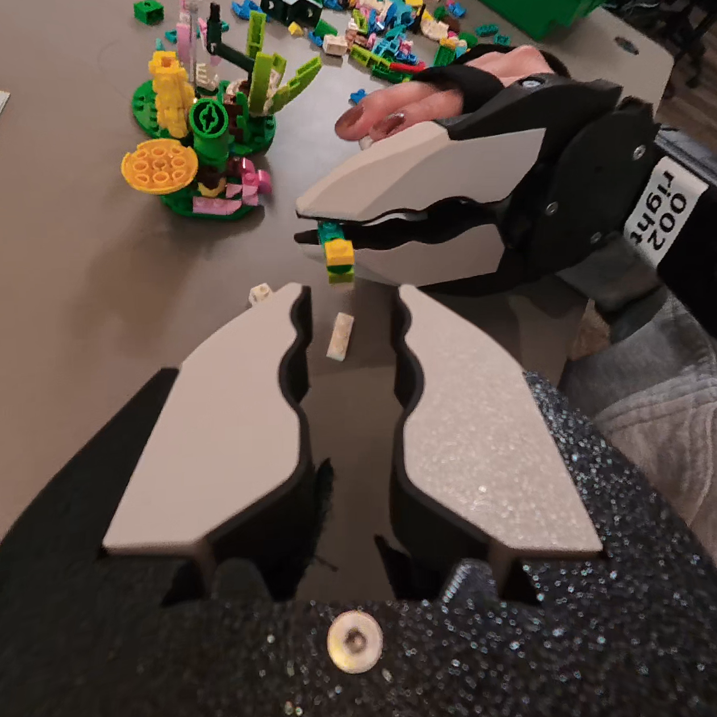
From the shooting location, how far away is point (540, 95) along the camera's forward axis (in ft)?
0.49

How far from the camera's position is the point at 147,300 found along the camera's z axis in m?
0.20

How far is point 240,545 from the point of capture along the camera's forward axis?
0.222 feet

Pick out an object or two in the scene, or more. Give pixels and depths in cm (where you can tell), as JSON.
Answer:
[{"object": "white three-stud plate", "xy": [340, 336], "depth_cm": 21.7}, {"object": "partly built brick plant model", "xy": [205, 127], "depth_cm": 18.3}, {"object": "small brick strip", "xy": [337, 249], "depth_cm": 13.4}, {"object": "tiny white brick", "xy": [259, 295]}]

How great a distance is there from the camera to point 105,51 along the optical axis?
255 millimetres

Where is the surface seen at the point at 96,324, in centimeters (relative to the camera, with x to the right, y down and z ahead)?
(-10.8, -1.5, 18.5)

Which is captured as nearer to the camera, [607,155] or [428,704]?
[428,704]

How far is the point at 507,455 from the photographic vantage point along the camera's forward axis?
3.07 inches

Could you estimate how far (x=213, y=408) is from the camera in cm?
8.5

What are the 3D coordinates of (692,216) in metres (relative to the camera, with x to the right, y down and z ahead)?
(0.126, -0.055, 0.172)

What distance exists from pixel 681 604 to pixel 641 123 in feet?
0.59

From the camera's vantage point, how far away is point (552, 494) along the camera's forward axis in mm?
72

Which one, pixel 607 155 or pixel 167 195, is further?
pixel 167 195

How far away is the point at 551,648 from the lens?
0.05 meters

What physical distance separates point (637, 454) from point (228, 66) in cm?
32.2

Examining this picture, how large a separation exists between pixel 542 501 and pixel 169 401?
66 millimetres
